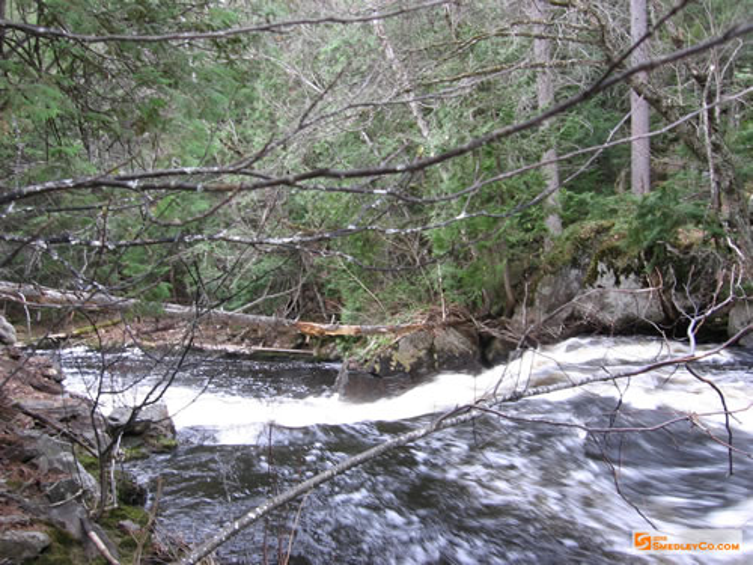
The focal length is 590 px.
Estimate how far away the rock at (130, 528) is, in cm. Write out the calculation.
Opposite edges: (118, 522), (140, 532)
Physical size ≈ 15.9 cm
Size in pixels = √((140 − 118)² + (532 − 522)²) = 24 px
Depth = focal length × physical size / size in pixels = 590 × 15.9 / 24 = 390.9 cm
